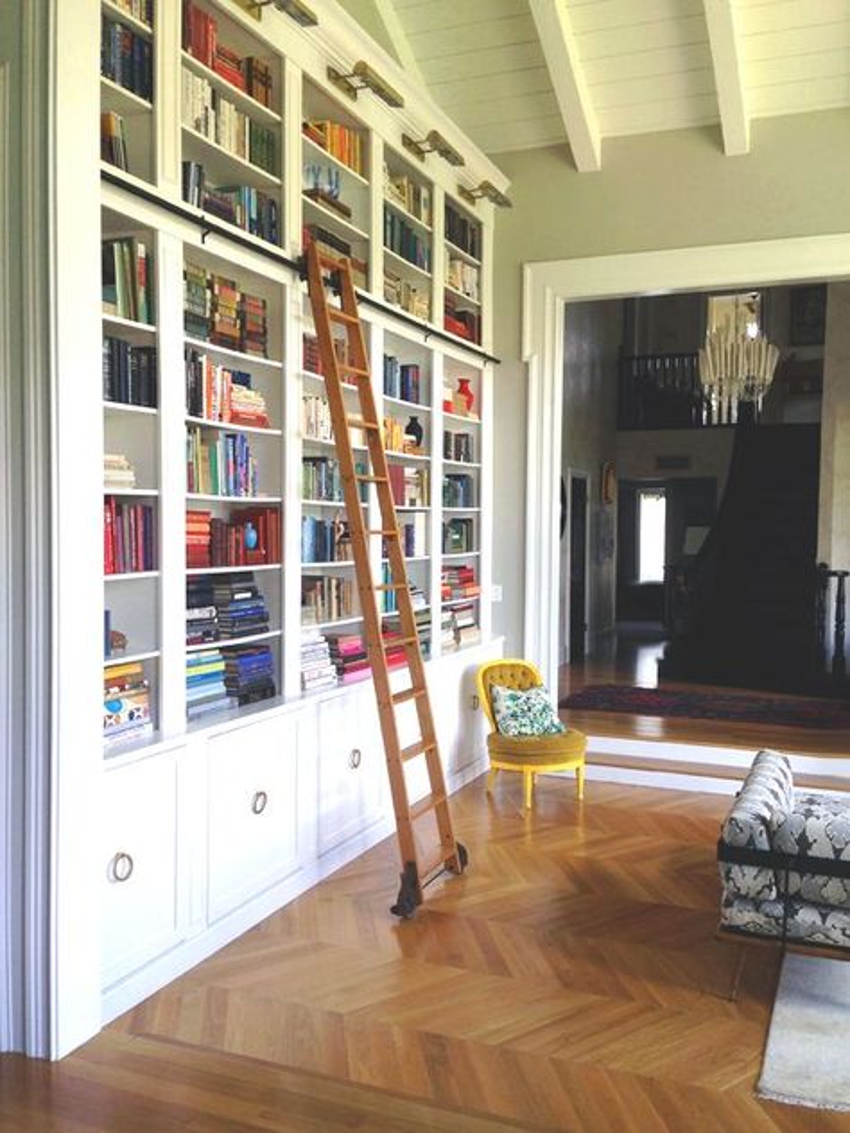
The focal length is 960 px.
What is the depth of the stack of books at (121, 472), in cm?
339.8
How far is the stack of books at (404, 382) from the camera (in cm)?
559.4
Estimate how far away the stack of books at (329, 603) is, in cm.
482.8
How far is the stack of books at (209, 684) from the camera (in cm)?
392.8
